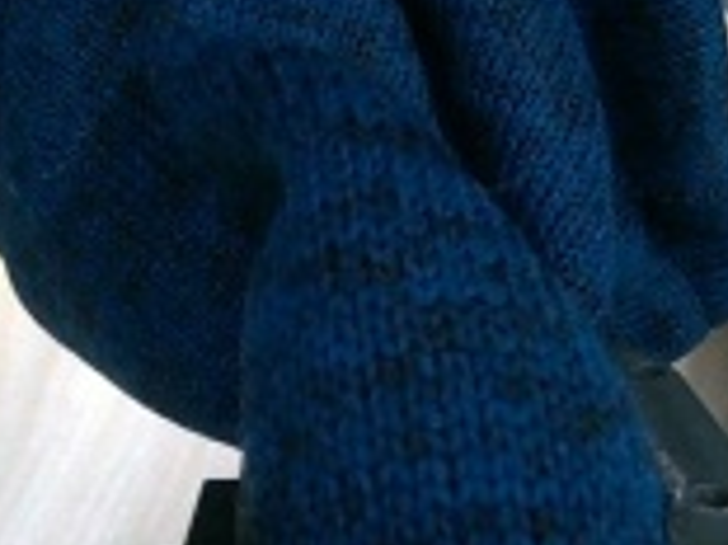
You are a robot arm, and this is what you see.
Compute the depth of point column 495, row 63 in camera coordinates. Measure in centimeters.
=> 9.9
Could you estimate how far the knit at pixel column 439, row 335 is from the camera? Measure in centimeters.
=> 7.8
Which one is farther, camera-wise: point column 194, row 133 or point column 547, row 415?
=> point column 194, row 133
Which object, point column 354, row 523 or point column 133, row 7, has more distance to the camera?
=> point column 133, row 7
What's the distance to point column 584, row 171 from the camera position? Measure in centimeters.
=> 10.4
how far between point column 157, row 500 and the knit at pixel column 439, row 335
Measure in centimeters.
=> 29.5
